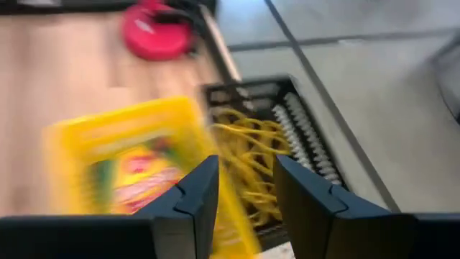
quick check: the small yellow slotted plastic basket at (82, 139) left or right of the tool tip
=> Left.
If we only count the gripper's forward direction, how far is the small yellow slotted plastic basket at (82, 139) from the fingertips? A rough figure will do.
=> 8 cm.
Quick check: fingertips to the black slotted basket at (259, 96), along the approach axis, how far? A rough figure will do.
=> 16 cm.
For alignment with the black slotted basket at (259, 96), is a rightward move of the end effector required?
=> Yes.
